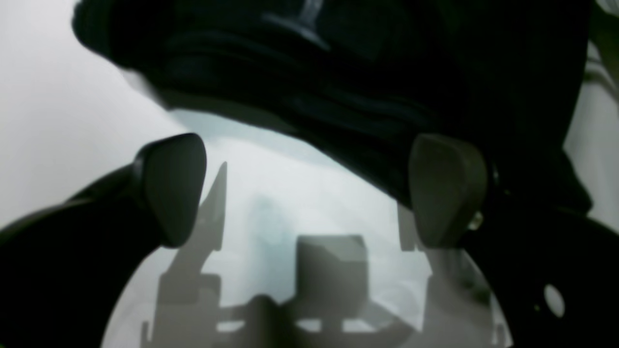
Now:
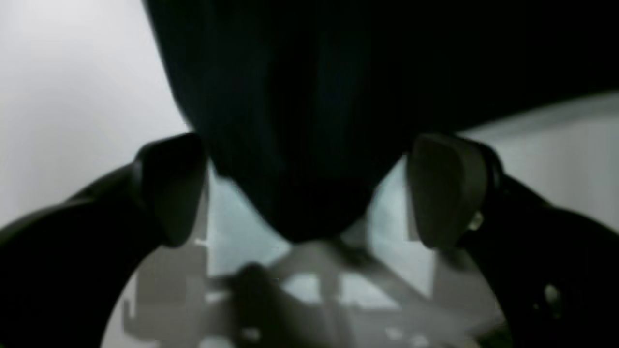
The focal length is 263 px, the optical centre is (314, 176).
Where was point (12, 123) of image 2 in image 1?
[100, 129]
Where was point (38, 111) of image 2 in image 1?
[123, 120]
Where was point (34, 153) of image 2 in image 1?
[114, 154]
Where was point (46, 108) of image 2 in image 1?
[130, 118]
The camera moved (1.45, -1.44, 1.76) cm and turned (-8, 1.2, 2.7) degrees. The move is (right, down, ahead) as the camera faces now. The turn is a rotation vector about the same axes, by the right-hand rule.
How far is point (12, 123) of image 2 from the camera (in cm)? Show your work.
In image 1: (100, 129)
Lens distortion: too large to triangulate
Depth by eye ~ 10.8 cm
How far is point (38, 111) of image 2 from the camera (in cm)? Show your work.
In image 1: (123, 120)
Lens distortion: too large to triangulate
Depth by eye ~ 10.8 cm
